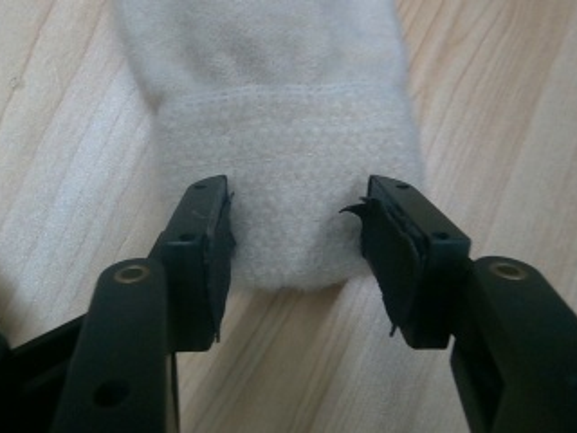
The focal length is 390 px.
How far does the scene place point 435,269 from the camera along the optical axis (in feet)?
0.245

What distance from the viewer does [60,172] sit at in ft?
0.370

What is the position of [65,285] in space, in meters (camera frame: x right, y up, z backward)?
(-0.063, -0.020, -0.107)

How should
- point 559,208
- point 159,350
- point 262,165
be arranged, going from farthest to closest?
1. point 559,208
2. point 262,165
3. point 159,350

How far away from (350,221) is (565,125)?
9.5cm

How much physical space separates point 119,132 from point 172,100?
2.0cm

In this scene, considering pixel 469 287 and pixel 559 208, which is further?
pixel 559 208

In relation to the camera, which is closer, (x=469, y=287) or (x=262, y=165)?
(x=469, y=287)

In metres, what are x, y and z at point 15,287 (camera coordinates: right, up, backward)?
(-0.076, -0.020, -0.105)

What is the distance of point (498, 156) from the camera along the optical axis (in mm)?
134

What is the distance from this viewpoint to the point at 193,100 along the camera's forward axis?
0.341 ft

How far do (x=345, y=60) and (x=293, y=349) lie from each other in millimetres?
88

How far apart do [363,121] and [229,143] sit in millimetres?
36

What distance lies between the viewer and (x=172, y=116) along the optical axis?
0.352 feet

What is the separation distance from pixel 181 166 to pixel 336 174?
41mm

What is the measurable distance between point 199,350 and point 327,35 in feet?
0.320

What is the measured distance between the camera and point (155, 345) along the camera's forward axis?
0.179 ft

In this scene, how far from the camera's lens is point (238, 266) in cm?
10.0

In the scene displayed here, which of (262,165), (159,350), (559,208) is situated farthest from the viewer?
(559,208)

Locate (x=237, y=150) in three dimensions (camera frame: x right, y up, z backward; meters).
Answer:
(-0.013, 0.017, -0.101)

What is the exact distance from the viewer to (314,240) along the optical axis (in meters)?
0.101

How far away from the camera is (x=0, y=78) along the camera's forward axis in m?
0.115
